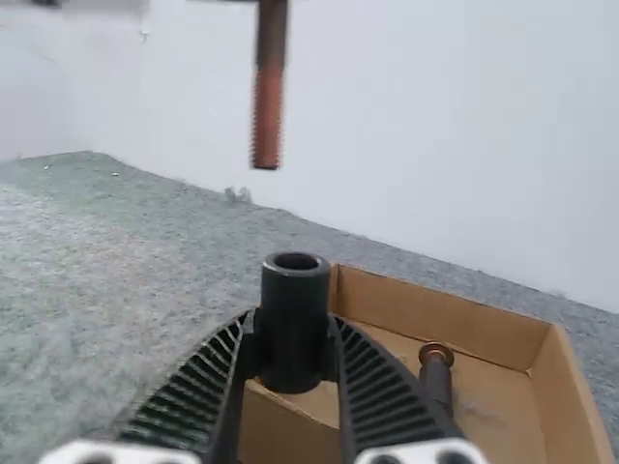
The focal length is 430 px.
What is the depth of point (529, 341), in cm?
27.1
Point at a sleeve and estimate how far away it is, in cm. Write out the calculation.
Location: (293, 315)
Edges: (291, 251), (292, 392)
Span in the image = √((292 − 291)² + (392 − 251)²) = 141 px
Real span ≈ 3.8 cm
Distance from the camera = focal length × real span / span in the image = 430 × 3.8 / 141 = 11.6 cm
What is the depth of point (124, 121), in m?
0.57
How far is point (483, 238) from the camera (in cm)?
39.8
